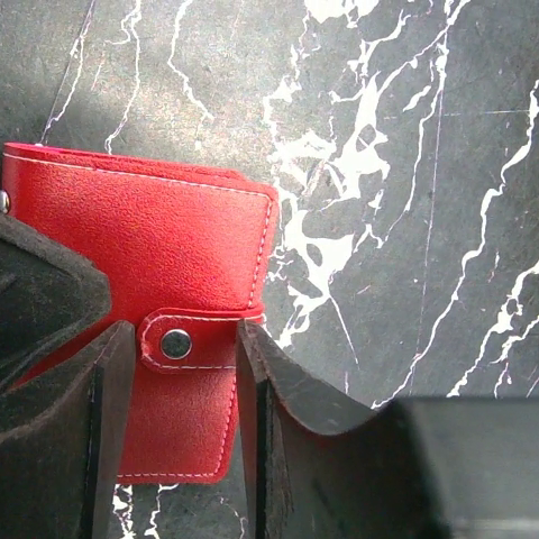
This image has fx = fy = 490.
<question>In the approach direction, what's the distance between the fingertips and the red cover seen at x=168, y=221? Round it.</question>
<answer>~2 centimetres</answer>
